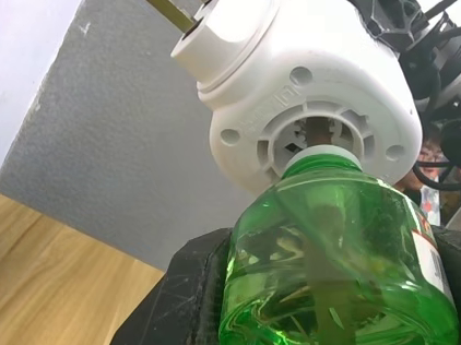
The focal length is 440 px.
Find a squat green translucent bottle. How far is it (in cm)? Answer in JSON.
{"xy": [337, 281], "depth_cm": 6.7}
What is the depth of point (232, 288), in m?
0.073
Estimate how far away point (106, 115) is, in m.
0.639
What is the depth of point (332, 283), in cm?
6.7
